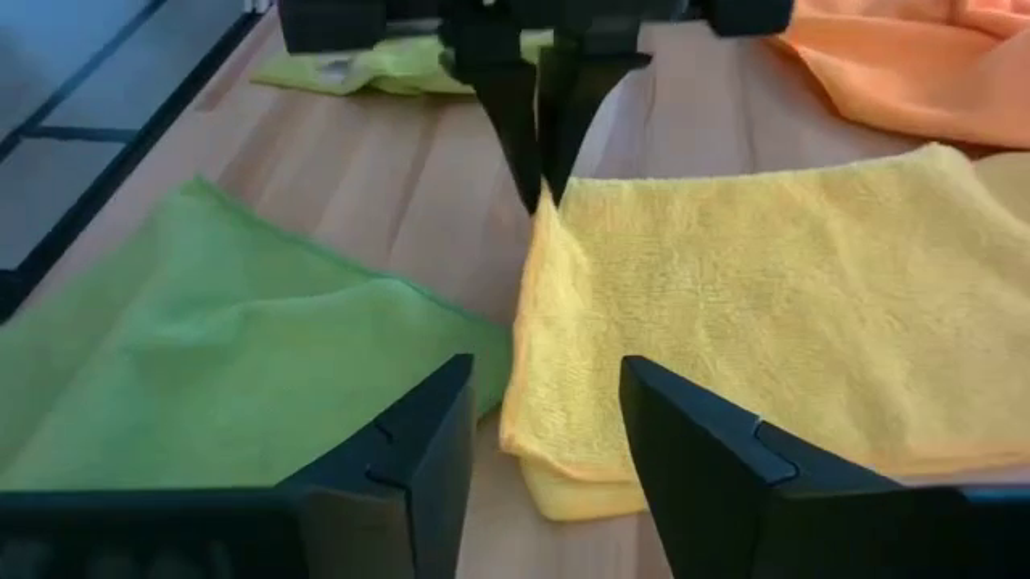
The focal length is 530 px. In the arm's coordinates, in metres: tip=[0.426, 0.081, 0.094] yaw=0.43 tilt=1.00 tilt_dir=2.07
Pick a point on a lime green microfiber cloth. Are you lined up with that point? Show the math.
Lime green microfiber cloth: pixel (222, 351)
Spot straight below the gripper: (566, 503)
Error right in the image ≈ -0.153 m
Error up in the image ≈ 0.067 m
Image right, in the arm's axes = (cos(yaw), sin(yaw)) = (cos(0.43), sin(0.43)) = (0.909, 0.417)
Image up, in the arm's axes = (-sin(yaw), cos(yaw)) = (-0.417, 0.909)
Move = error right · image right + error up · image up = -0.153 · (0.909, 0.417) + 0.067 · (-0.417, 0.909) = (-0.167, -0.003) m
Goal = tip + move = (0.426, 0.081) + (-0.167, -0.003) = (0.259, 0.078) m
Distance to move = √((-0.167)² + (-0.003)²) = 0.167 m
Lined up (within 0.02 m)? 0.167 ≥ 0.02, so no
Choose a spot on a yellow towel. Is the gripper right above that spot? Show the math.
Yellow towel: pixel (821, 288)
Spot straight below the gripper: (566, 503)
Error right in the image ≈ 0.121 m
Error up in the image ≈ 0.091 m
Image right, in the arm's axes = (cos(yaw), sin(yaw)) = (cos(0.43), sin(0.43)) = (0.909, 0.417)
Image up, in the arm's axes = (-sin(yaw), cos(yaw)) = (-0.417, 0.909)
Move = error right · image right + error up · image up = 0.121 · (0.909, 0.417) + 0.091 · (-0.417, 0.909) = (0.072, 0.133) m
Goal = tip + move = (0.426, 0.081) + (0.072, 0.133) = (0.498, 0.214) m
Distance to move = √(0.072² + 0.133²) = 0.151 m
Lined up (within 0.02 m)? 0.151 ≥ 0.02, so no
